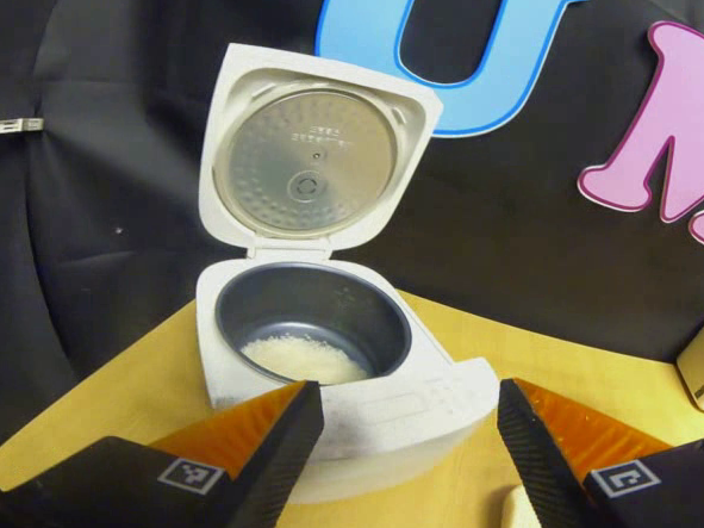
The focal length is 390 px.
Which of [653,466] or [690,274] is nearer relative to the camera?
[653,466]

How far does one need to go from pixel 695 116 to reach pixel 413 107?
37.8cm

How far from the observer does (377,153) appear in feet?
1.355

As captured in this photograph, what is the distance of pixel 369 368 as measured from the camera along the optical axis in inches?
18.75

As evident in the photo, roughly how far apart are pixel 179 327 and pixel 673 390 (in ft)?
3.055

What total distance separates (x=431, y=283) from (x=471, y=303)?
0.086 metres

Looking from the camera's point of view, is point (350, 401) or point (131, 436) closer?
point (350, 401)

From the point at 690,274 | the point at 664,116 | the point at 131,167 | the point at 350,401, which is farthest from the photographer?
the point at 131,167

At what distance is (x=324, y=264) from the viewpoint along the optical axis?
0.480 meters

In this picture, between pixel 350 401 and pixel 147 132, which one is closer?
pixel 350 401

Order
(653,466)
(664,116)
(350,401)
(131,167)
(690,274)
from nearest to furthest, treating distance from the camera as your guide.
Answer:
(653,466) < (350,401) < (664,116) < (690,274) < (131,167)

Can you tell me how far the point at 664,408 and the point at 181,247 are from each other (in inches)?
40.45

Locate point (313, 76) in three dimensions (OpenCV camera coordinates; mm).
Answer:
(-42, -198, 321)

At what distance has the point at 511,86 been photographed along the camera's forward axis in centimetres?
38.2

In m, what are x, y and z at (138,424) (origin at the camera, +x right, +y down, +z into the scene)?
(-0.250, 0.214, 0.353)

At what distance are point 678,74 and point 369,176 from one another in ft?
1.401

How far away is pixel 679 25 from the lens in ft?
0.783

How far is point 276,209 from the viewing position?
426mm

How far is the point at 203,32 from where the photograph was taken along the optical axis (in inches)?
17.66

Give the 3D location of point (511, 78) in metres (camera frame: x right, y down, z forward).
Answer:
(0.185, -0.250, 0.375)

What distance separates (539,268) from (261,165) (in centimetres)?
45.1

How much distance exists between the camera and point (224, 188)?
15.00 inches

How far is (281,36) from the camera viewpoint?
16.67 inches
